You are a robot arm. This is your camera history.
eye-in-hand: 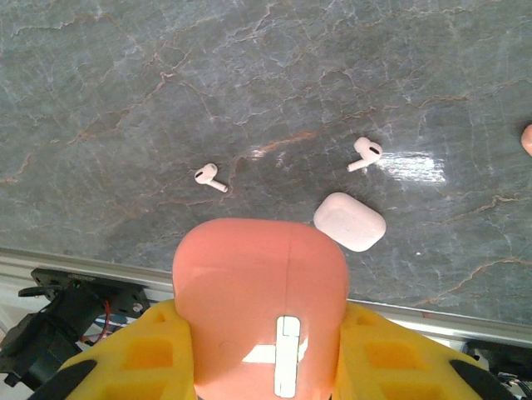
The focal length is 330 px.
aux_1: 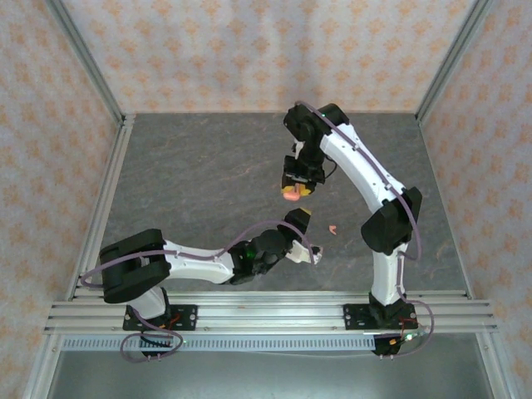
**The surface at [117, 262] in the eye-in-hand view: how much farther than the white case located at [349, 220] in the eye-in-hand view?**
Around 0.158m.

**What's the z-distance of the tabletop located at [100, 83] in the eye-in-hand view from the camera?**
Around 0.294m.

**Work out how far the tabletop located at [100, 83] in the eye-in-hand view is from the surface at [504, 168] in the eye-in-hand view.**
Around 0.344m.

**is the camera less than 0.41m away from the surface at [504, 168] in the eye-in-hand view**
Yes.

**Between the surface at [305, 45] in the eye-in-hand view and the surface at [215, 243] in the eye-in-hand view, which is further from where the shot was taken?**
The surface at [305, 45] in the eye-in-hand view.

